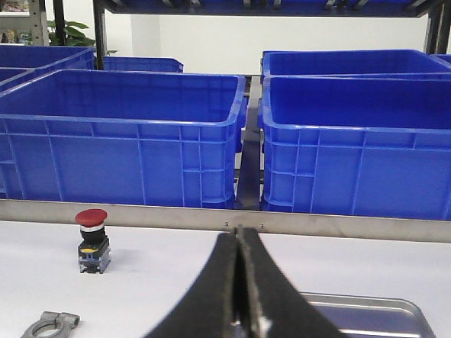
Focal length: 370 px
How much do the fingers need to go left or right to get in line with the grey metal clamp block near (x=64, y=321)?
Something like 17.6 centimetres left.

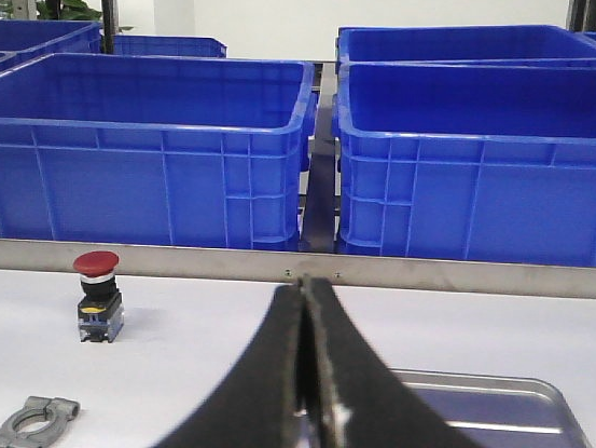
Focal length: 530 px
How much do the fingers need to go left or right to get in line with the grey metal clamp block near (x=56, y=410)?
Something like 17.6 centimetres left.

